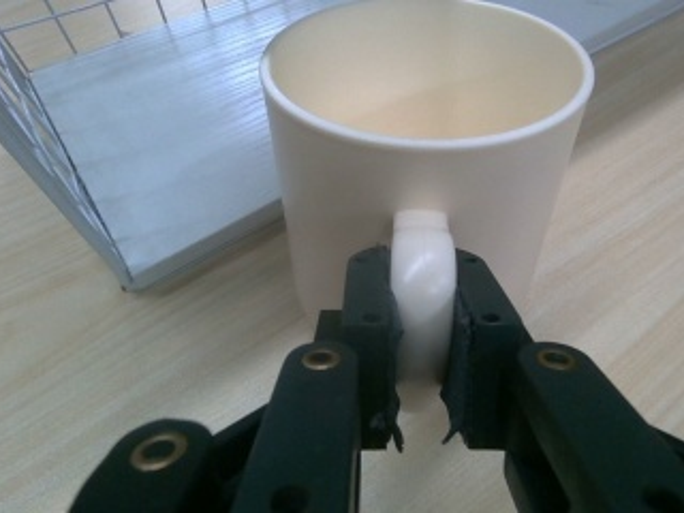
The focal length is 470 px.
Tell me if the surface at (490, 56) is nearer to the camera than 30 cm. yes
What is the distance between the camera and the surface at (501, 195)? 9.6 cm
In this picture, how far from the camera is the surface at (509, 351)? 7.5 cm
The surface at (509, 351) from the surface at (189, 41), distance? 25.5 cm
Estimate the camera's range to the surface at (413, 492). 14.6 cm
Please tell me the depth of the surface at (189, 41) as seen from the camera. 26.1 cm
